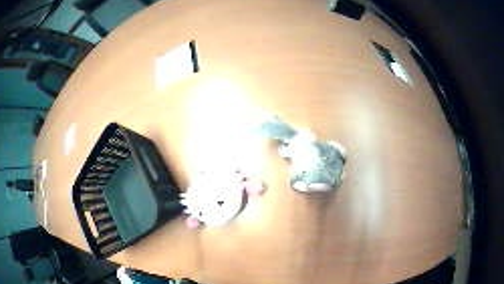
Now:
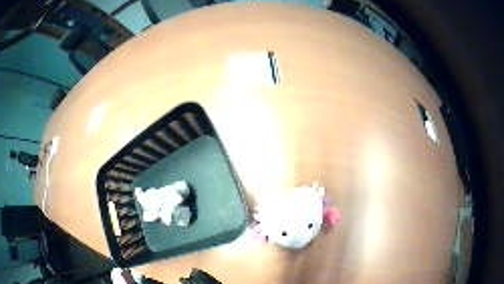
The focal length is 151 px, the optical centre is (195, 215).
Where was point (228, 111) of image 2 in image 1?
[160, 111]
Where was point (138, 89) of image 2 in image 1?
[95, 106]
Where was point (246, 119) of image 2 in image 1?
[174, 114]
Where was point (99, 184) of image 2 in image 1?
[75, 198]
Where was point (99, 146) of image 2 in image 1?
[76, 162]
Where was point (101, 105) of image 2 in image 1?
[72, 125]
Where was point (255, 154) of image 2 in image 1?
[184, 144]
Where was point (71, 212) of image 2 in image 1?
[68, 224]
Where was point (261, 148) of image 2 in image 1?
[188, 137]
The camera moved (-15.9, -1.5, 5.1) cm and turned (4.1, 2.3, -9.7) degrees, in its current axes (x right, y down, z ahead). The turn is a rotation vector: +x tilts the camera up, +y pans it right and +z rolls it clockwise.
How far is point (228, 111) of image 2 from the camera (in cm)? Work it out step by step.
Match in image 1: (160, 111)
Lens distortion: too large to triangulate
Depth ≈ 35.8 cm
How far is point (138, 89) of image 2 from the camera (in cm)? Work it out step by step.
Match in image 1: (95, 106)
Lens distortion: too large to triangulate
Depth ≈ 49.9 cm
